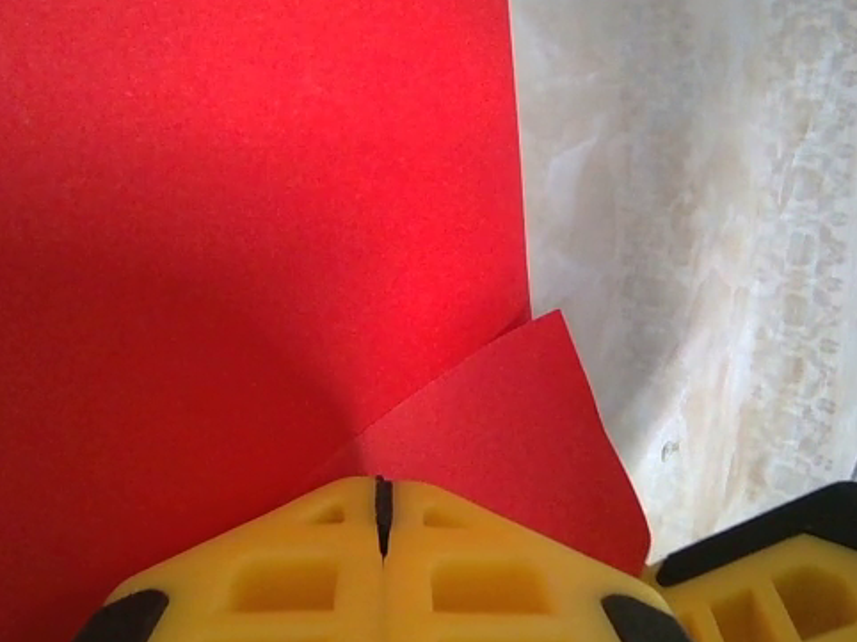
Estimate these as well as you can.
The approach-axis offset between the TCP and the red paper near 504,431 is 2.7 cm.
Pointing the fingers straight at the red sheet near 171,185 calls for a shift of 2.2 cm to the left and 4.8 cm up.
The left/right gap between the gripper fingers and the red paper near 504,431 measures 2.1 cm to the right.
